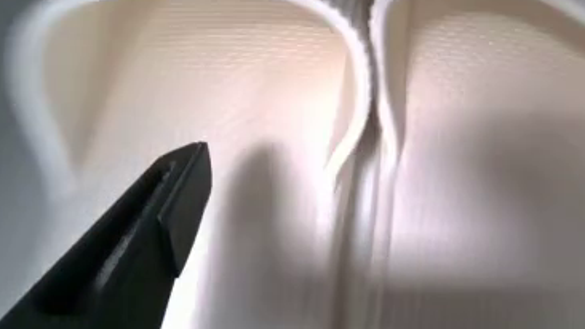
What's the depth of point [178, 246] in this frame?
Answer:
0.114 metres
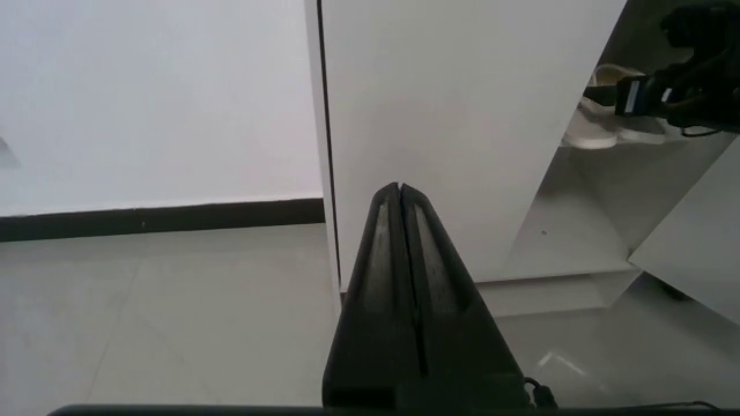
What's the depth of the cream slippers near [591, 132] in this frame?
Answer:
0.496 metres
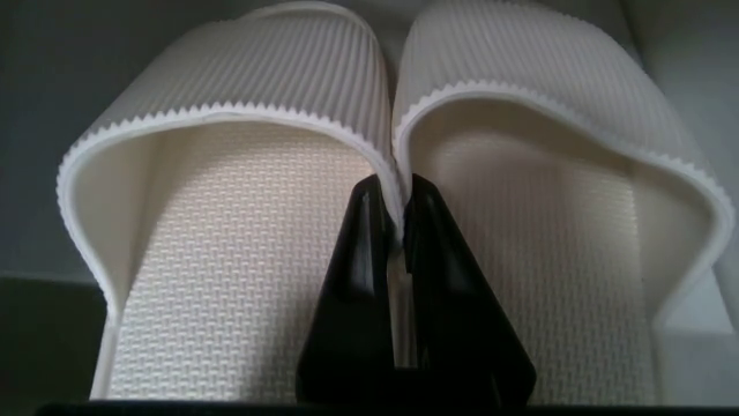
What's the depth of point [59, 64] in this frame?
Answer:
0.179 metres
